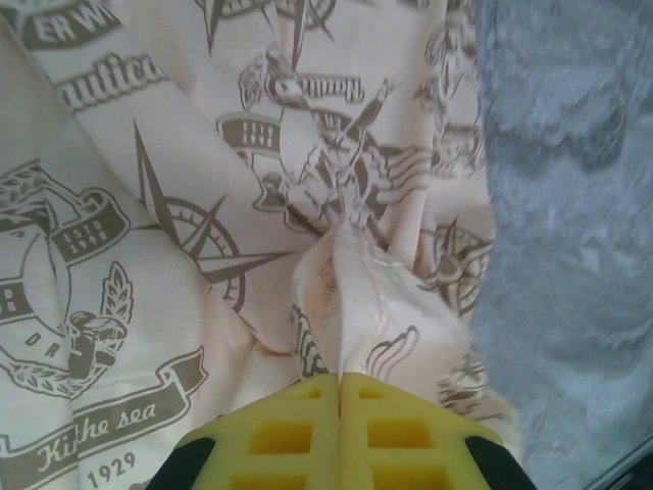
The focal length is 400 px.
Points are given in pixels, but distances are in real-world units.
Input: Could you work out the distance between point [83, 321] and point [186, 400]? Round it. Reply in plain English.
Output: Estimated: 6 cm.
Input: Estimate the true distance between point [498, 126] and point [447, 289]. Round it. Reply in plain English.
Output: It's about 15 cm.
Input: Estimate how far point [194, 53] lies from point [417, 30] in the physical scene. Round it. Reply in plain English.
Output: About 17 cm.
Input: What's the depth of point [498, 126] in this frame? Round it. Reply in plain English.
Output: I'd estimate 32 cm.
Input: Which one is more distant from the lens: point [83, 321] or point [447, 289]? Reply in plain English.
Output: The more distant is point [447, 289].
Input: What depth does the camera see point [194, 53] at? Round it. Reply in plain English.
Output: About 19 cm from the camera.
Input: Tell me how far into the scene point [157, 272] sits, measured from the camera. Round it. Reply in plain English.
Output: Point [157, 272] sits about 18 cm away.
